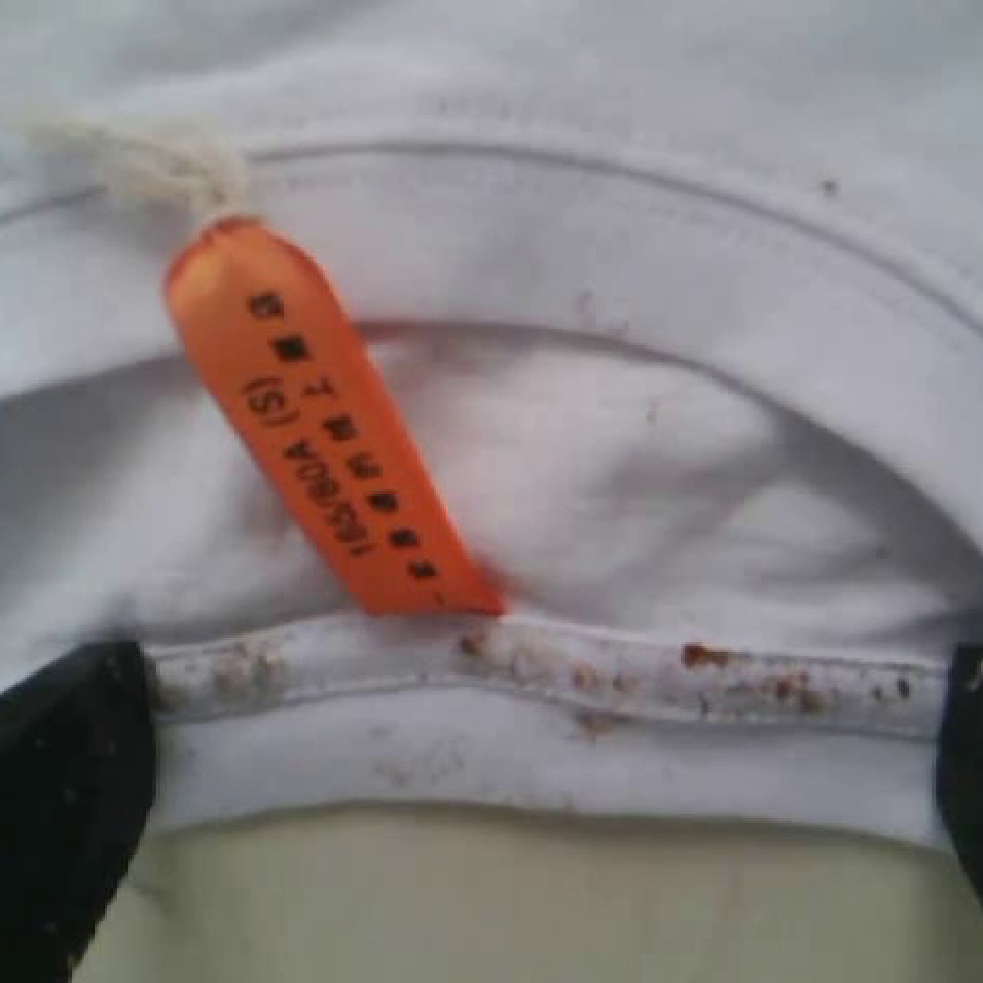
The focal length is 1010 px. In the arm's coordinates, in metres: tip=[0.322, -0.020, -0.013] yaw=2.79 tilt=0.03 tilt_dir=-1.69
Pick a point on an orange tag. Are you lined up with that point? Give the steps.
Orange tag: pixel (323, 432)
Spot straight below the gripper: (557, 713)
Gap right in the image ≈ -0.024 m
Gap up in the image ≈ 0.038 m
Image right, in the arm's axes = (cos(yaw), sin(yaw)) = (cos(2.79), sin(2.79)) = (-0.939, 0.344)
Image up, in the arm's axes = (-sin(yaw), cos(yaw)) = (-0.344, -0.939)
Move = gap right × image right + gap up × image up = -0.024 × (-0.939, 0.344) + 0.038 × (-0.344, -0.939) = (0.009, -0.044) m
Goal = tip + move = (0.322, -0.020) + (0.009, -0.044) = (0.331, -0.064) m
Length of the move = √(0.009² + (-0.044)²) = 0.045 m
Lined up (within 0.02 m)? 0.045 ≥ 0.02, so no
